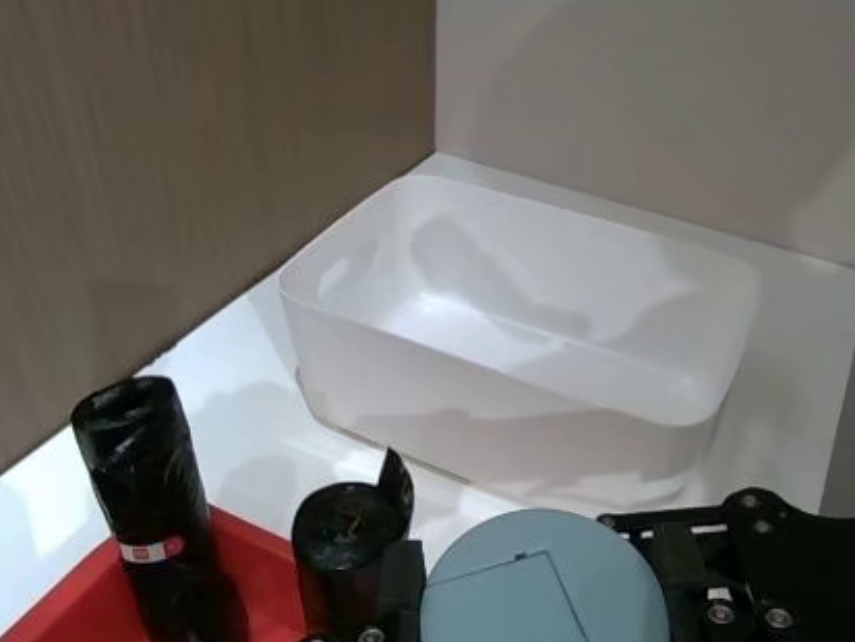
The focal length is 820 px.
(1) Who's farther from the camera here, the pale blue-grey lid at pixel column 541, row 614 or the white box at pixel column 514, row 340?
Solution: the white box
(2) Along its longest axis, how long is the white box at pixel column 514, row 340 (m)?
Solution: roughly 0.327 meters
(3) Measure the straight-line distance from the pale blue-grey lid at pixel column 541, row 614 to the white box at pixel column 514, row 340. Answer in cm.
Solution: roughly 51.5 centimeters
